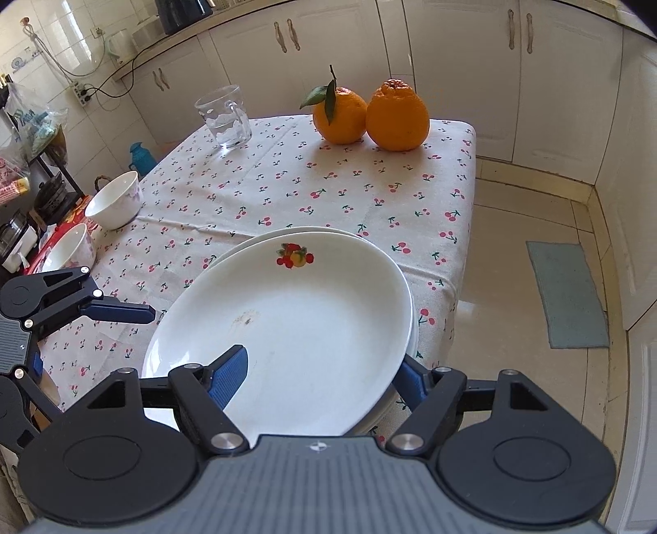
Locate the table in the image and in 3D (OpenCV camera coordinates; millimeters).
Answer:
(288, 185), at (-37, -118, 358)

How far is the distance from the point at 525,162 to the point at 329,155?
0.958 metres

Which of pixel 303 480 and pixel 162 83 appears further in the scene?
pixel 162 83

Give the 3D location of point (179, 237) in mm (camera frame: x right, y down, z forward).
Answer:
(-172, -56, 350)

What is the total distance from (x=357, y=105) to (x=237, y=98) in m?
0.198

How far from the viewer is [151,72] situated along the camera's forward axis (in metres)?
1.185

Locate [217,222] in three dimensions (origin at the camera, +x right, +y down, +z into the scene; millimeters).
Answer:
(-120, -72, 347)

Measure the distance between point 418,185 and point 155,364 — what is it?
0.295 m

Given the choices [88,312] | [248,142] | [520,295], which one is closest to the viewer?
[88,312]

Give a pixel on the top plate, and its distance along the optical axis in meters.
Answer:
(304, 325), 0.187 meters

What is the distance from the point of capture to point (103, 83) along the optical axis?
1173 mm

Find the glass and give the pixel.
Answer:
(224, 117)

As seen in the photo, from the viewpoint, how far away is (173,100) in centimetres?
133.6

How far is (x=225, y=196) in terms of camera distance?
37.3cm

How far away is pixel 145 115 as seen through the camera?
1.512 metres

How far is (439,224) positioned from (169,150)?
184.7 centimetres

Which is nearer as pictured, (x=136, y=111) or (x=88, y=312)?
(x=88, y=312)

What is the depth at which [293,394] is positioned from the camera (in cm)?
15.8

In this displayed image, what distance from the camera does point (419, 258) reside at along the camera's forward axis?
0.817 ft

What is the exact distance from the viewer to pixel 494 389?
7.9cm

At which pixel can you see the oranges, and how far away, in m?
(370, 115), 0.328 m
